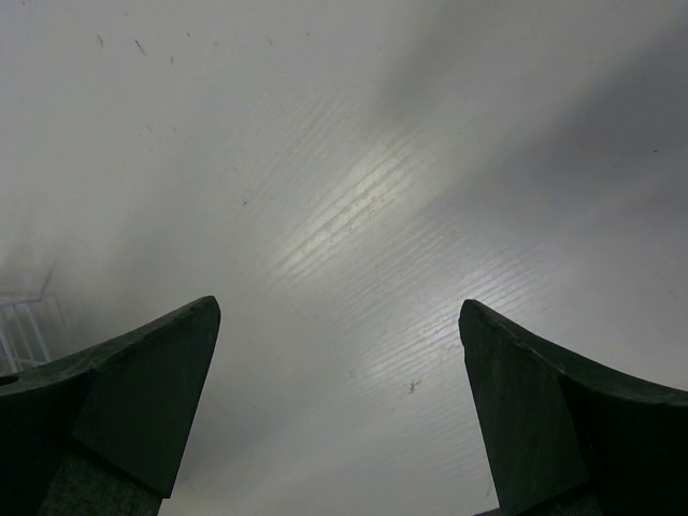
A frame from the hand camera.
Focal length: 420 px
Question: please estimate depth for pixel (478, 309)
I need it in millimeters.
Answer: 129 millimeters

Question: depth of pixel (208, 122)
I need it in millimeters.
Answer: 264 millimeters

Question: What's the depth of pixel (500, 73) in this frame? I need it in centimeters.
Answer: 18.8 centimeters

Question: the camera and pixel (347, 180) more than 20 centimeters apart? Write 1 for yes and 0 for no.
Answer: 1

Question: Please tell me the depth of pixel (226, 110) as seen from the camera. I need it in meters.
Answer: 0.255 meters

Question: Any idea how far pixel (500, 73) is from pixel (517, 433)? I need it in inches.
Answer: 6.1 inches

